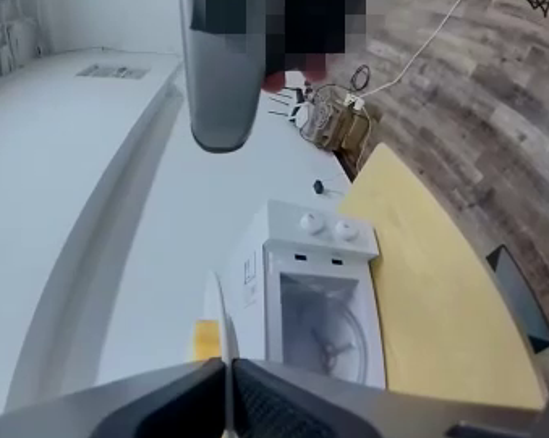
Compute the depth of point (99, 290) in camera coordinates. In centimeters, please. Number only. 64.7
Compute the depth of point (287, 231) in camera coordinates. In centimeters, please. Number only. 42.3
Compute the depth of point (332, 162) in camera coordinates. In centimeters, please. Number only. 189.4
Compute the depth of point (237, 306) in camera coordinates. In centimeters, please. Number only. 49.6
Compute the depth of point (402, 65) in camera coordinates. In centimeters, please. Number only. 148.6
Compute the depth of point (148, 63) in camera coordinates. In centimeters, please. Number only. 193.7
